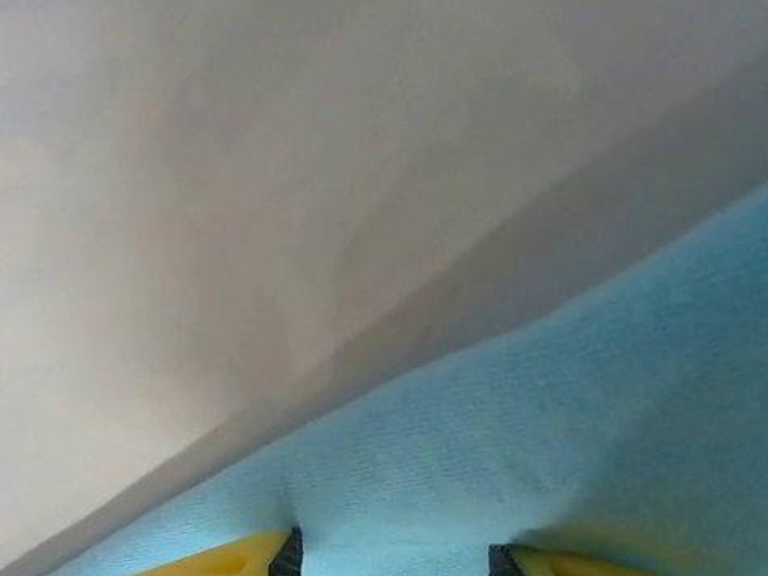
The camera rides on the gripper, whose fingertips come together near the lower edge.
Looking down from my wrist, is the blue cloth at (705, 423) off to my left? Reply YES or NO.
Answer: NO
